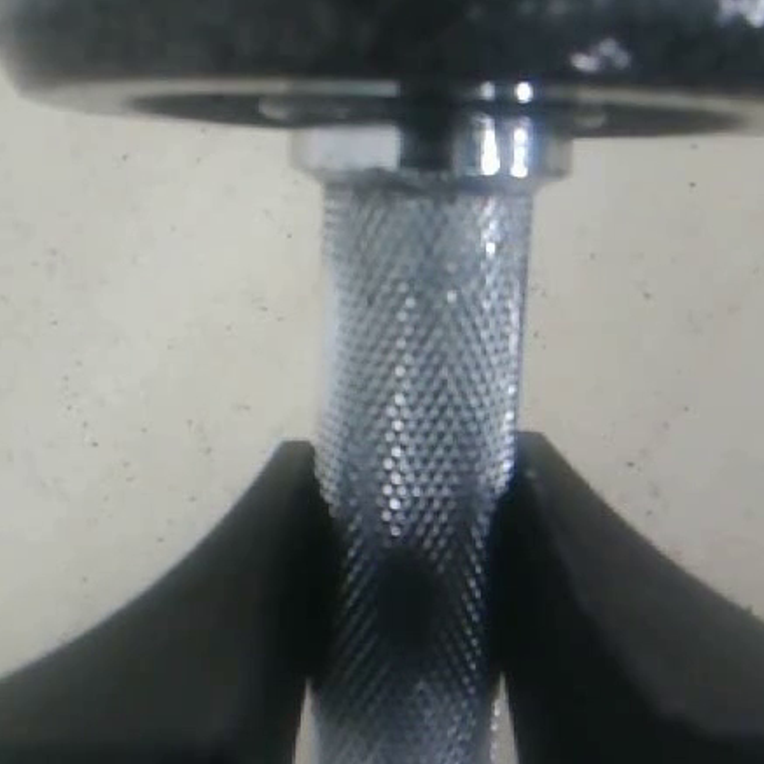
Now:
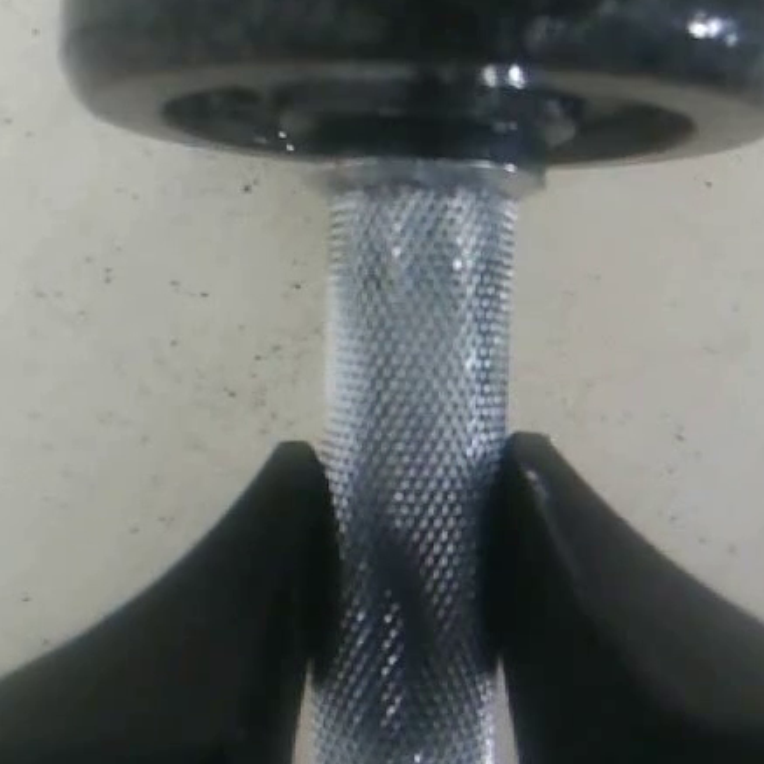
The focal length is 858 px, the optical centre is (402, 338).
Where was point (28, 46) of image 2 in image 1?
[283, 248]
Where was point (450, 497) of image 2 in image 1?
moved
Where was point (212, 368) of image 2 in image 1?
hidden
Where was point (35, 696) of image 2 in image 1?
on the gripper
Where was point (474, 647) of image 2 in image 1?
moved
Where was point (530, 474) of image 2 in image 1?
on the gripper
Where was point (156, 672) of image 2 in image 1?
on the gripper
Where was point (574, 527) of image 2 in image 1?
on the gripper
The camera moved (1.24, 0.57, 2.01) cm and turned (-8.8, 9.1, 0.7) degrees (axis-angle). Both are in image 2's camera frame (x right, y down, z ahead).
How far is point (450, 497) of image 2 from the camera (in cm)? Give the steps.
Match in image 1: it moved, so can't triangulate
Depth ≈ 10.4 cm
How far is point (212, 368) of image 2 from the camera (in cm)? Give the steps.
Match in image 1: hidden, so can't triangulate
Depth ≈ 16.5 cm
